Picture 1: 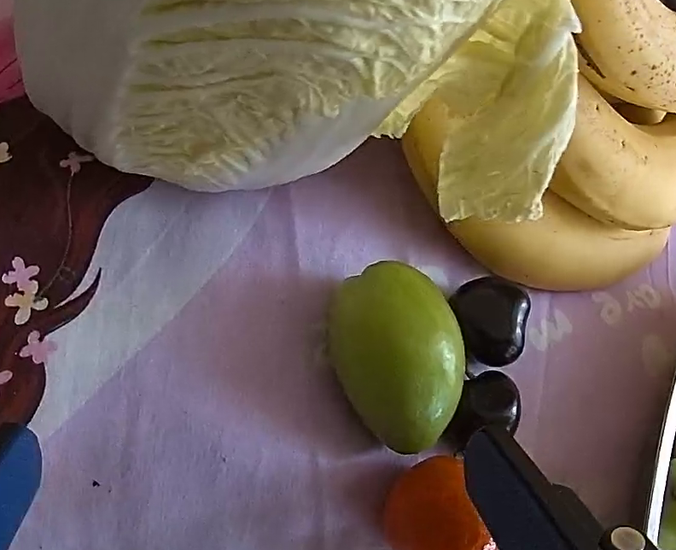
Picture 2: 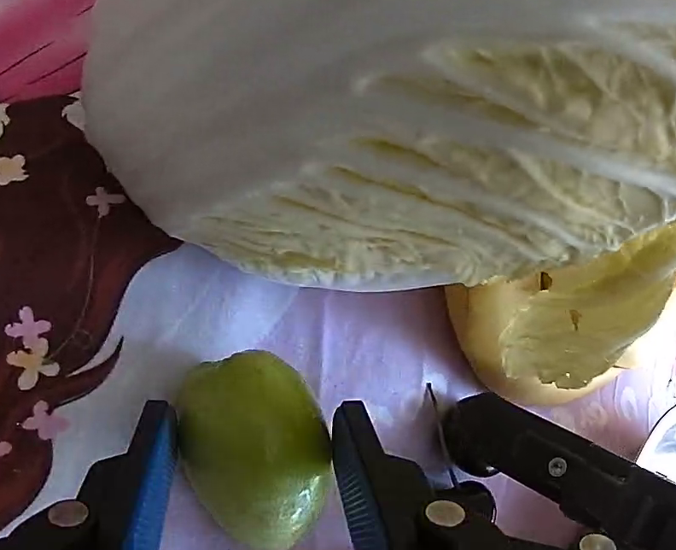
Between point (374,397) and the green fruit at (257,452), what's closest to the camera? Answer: the green fruit at (257,452)
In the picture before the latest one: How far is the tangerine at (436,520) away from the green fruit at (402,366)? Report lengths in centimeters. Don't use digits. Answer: four centimetres
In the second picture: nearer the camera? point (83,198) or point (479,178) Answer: point (479,178)
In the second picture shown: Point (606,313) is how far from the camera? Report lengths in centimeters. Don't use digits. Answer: eleven centimetres
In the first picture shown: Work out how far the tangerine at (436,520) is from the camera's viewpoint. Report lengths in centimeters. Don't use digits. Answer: thirteen centimetres
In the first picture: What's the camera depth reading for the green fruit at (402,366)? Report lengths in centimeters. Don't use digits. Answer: fourteen centimetres
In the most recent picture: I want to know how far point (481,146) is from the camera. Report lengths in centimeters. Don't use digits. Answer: seven centimetres
